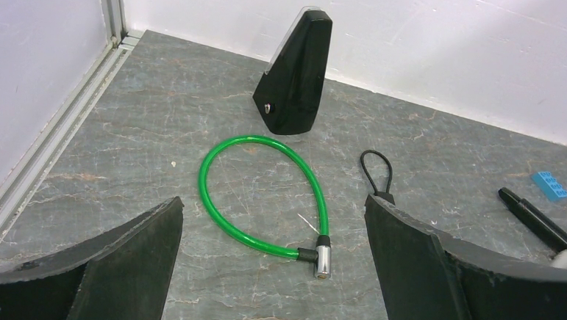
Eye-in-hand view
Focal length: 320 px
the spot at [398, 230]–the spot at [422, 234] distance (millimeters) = 14
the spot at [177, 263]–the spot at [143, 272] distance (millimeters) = 308
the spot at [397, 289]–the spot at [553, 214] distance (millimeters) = 733
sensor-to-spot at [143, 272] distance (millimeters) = 102
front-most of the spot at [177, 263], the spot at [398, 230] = spot at [398, 230]
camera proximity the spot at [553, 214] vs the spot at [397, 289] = spot at [397, 289]
